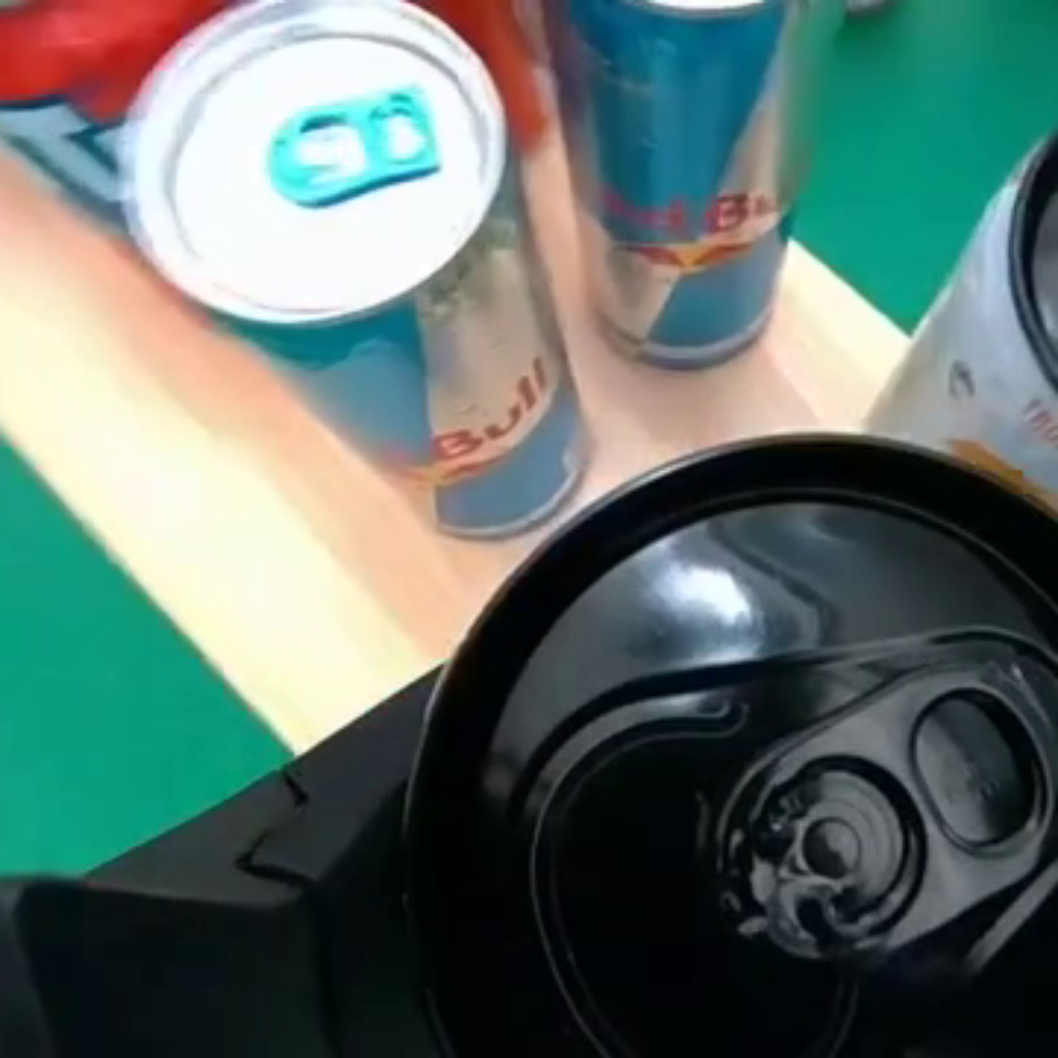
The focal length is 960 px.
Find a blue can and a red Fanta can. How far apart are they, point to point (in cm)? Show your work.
Blue can: at (330, 218), depth ≈ 13.2 cm
Red Fanta can: at (42, 60), depth ≈ 15.9 cm
Offset across the image ≈ 6.9 cm
Depth offset = 15.9 - 13.2 = 2.7 cm
Total distance = sqrt(offset across the image^2 + depth offset^2) = sqrt(6.9^2 + 2.7^2) = 7.4 cm
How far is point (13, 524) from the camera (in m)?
0.304
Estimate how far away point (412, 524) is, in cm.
25.8
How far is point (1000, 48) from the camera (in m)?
0.347
